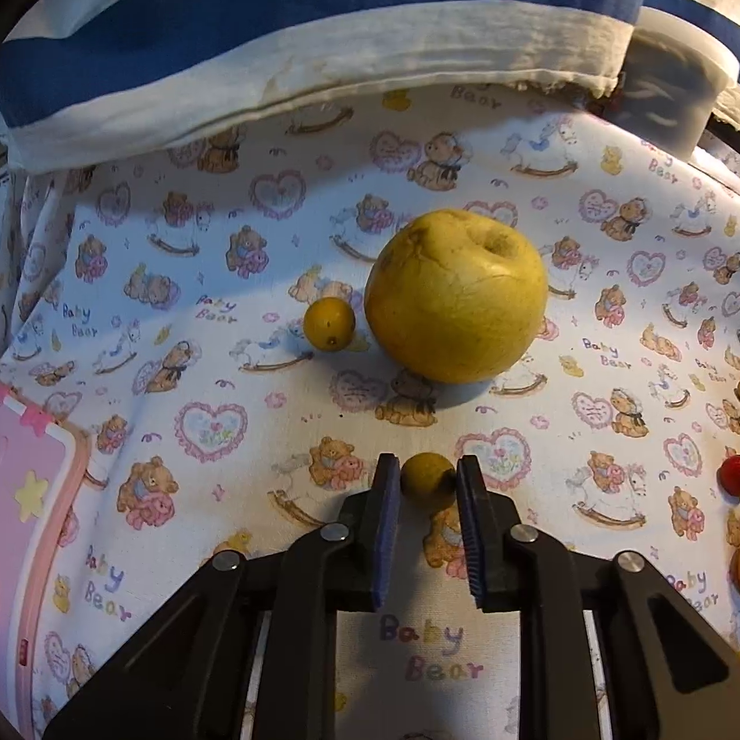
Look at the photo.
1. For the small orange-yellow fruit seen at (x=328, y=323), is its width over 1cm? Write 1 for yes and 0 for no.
1
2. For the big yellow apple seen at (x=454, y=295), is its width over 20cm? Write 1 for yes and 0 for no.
0
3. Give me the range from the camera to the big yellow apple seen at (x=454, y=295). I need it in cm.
Maybe 14.0cm.
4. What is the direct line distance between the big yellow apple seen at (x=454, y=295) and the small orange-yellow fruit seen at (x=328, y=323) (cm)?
About 6.9cm.
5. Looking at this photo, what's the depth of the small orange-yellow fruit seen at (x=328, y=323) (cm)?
That's 17.3cm.
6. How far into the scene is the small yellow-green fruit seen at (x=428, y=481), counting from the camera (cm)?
It's about 12.1cm away.
